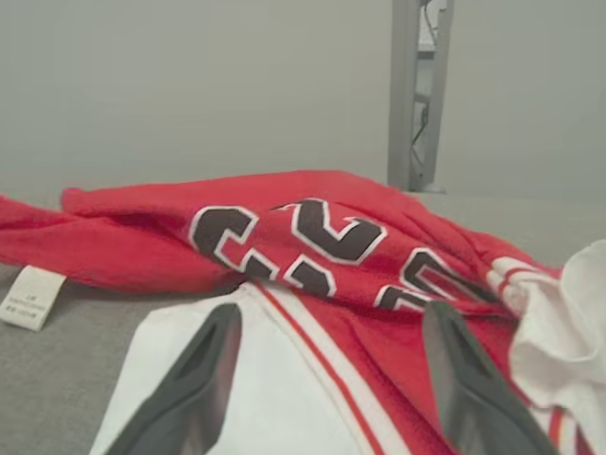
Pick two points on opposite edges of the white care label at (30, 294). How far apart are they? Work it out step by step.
Real span: about 3.2 cm
Edges: (16, 325), (43, 269)
Span in the image = sqrt((43 - 16)^2 + (325 - 269)^2) = 62 px
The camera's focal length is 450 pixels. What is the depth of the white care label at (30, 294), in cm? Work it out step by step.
Distance from the camera = focal length * real span / span in the image = 450 * 3.2 / 62 = 23.2 cm
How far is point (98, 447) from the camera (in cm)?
17.4
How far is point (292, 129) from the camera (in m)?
0.628
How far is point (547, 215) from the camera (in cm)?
35.5
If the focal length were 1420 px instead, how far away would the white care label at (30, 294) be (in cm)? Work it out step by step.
Distance from the camera = focal length * real span / span in the image = 1420 * 3.2 / 62 = 73.3 cm
